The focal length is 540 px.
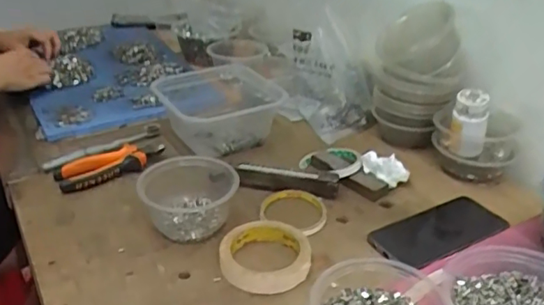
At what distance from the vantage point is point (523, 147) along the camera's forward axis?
722 mm

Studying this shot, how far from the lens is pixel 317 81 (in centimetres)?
88.2

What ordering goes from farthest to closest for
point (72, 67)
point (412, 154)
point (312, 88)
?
point (72, 67) > point (312, 88) > point (412, 154)

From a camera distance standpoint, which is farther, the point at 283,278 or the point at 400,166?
the point at 400,166

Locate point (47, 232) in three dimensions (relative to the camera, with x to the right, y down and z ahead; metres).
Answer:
(-0.265, 0.095, 0.639)

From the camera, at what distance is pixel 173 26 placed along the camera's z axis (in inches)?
46.41

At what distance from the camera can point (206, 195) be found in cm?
71.2

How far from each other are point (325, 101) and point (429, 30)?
0.654ft

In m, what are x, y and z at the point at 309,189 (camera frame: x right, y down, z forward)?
(0.048, 0.047, 0.699)

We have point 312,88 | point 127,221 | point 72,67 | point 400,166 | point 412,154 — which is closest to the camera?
point 127,221

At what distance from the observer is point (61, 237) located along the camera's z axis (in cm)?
63.4

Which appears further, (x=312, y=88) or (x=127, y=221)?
(x=312, y=88)

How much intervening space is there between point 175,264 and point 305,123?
1.209 ft

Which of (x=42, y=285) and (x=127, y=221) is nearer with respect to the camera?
(x=42, y=285)

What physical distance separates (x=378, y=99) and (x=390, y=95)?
0.04m

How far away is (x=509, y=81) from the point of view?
724 millimetres

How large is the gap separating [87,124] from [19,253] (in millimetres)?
281

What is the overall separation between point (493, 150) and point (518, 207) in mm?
81

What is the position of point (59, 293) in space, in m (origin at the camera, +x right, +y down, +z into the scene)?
(-0.219, 0.146, 0.560)

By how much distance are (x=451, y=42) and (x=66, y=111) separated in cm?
59.7

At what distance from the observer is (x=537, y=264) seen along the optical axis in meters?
0.51

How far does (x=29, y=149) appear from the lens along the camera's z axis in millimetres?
787

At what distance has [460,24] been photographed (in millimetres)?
729
